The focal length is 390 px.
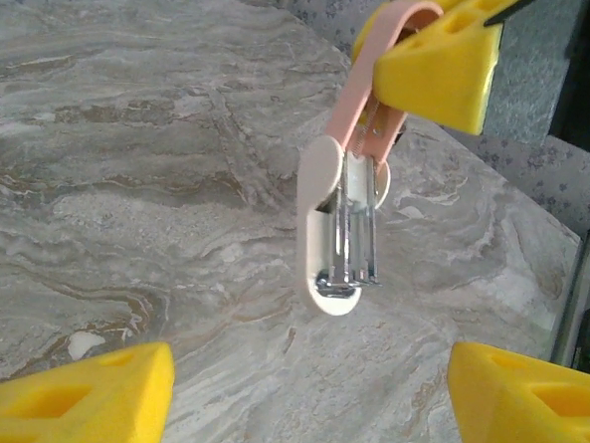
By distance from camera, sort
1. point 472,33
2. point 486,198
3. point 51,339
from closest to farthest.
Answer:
point 472,33 < point 51,339 < point 486,198

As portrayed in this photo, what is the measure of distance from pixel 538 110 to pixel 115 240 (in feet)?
0.999

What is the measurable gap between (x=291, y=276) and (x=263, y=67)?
0.348 meters

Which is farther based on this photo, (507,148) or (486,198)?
(507,148)

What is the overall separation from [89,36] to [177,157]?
0.220m

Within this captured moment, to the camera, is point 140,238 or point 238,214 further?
point 238,214

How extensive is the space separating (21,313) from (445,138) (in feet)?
1.911

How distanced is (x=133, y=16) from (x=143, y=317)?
0.444 meters

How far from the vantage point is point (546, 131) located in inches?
5.51

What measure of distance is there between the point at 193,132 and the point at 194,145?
2.1cm

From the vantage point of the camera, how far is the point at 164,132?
417 millimetres

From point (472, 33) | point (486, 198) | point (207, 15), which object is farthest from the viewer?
point (207, 15)

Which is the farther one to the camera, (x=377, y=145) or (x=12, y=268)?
(x=12, y=268)

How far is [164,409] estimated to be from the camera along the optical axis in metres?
0.090

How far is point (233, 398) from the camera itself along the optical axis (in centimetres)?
27.7

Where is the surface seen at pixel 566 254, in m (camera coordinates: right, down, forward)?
(0.377, 0.046, 0.528)

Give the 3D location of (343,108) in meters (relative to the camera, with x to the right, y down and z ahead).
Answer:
(0.018, -0.041, 0.141)

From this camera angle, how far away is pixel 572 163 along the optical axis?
1.934 feet

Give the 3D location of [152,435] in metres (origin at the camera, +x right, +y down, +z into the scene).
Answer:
(-0.030, 0.046, 0.084)

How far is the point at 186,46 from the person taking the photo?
1.749ft

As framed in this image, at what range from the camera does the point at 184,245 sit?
0.341 m

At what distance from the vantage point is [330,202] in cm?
14.2

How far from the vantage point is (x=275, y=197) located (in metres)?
0.412
